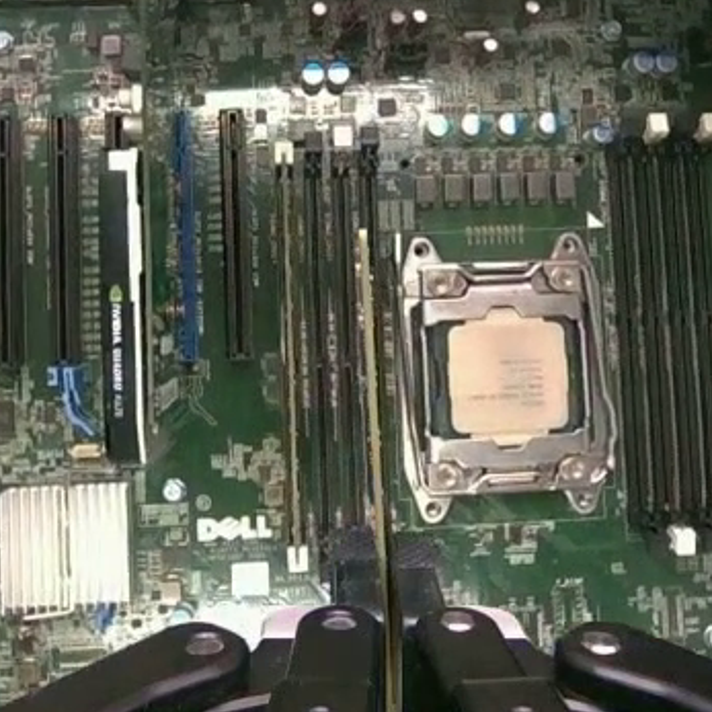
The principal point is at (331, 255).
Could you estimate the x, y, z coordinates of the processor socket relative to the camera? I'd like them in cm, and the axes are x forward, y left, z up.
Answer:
(29.2, -6.3, -4.4)
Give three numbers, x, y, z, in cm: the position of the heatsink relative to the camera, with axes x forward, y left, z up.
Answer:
(27.9, 9.2, -10.0)
